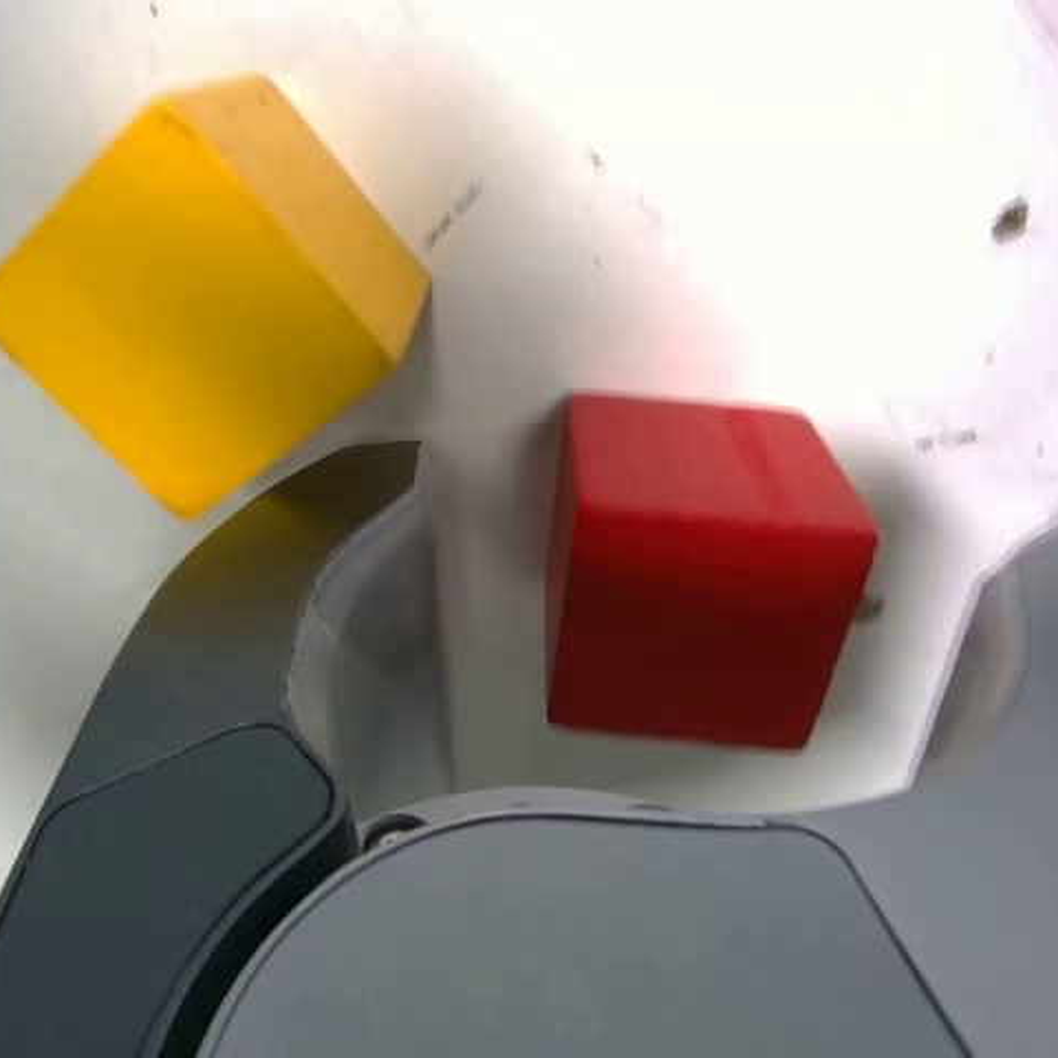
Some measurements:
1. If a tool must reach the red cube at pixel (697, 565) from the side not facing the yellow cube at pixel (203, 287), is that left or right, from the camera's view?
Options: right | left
right
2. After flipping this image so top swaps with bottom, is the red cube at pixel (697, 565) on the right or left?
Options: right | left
right
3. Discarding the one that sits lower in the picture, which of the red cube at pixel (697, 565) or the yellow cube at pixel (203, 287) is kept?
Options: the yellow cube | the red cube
the yellow cube
